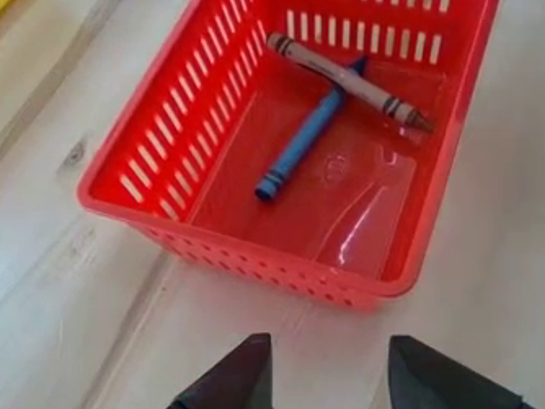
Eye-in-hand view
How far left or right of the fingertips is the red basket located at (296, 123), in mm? In the left-right direction, the red basket is displaced from the claw by 5 mm to the left.
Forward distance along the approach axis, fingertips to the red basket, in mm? Depth-wise, along the approach, the red basket lies in front of the fingers by 153 mm.
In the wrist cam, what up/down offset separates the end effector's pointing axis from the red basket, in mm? In the gripper's frame, the red basket sits relative to its pointing line, up or down, at 34 mm up.
